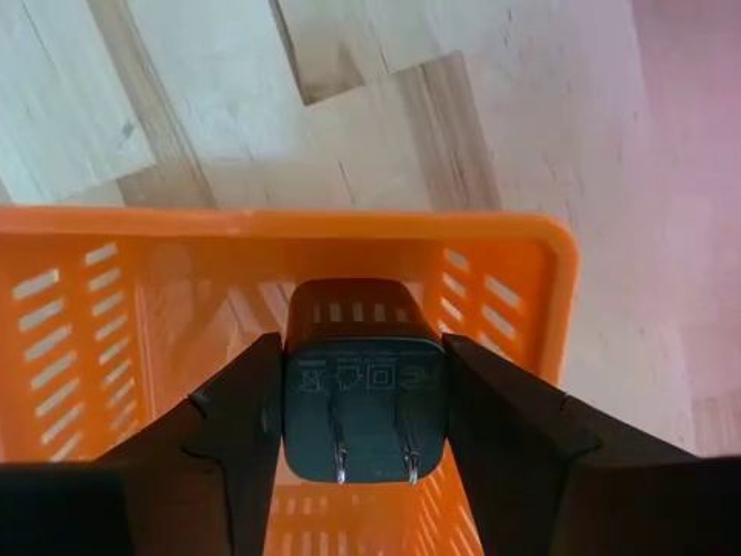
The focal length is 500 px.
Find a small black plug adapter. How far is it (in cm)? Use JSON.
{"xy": [357, 393], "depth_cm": 9.4}
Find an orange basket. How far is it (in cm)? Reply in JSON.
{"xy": [64, 334], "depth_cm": 11.6}
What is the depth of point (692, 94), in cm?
13.2
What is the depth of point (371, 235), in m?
0.09
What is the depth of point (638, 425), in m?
0.16
